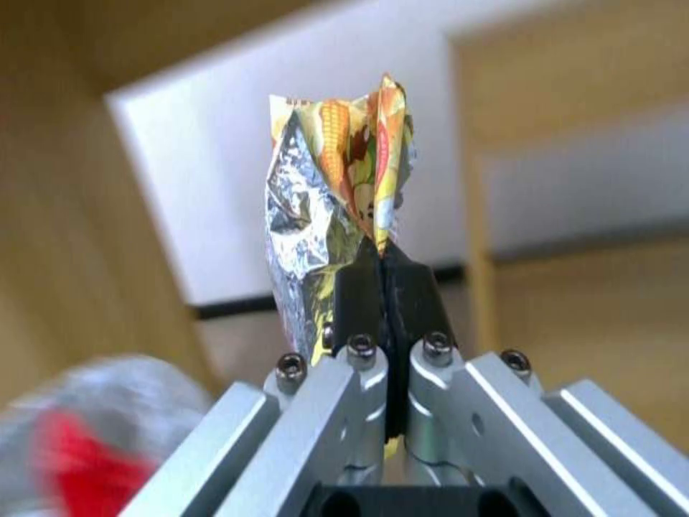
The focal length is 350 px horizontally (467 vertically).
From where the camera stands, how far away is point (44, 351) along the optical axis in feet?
1.718

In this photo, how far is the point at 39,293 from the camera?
1.721 ft

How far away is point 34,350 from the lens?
51.2 cm

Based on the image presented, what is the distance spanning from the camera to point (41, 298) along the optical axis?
0.526 m
